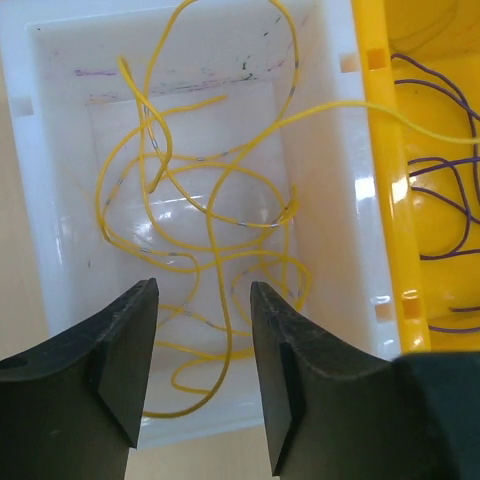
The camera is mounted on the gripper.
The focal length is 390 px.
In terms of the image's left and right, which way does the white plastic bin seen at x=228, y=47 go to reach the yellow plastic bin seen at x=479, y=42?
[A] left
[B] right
[B]
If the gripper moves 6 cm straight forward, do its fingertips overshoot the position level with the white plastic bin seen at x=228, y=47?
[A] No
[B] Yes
[A]
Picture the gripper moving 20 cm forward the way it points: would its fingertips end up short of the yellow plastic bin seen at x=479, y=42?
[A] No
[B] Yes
[A]
